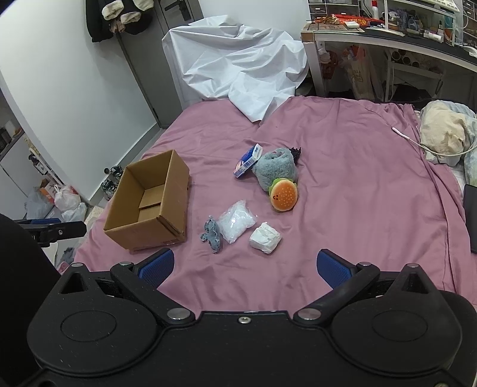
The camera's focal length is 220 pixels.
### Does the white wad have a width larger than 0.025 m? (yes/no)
yes

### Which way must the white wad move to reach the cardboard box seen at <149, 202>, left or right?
left

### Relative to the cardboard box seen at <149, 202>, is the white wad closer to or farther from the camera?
closer

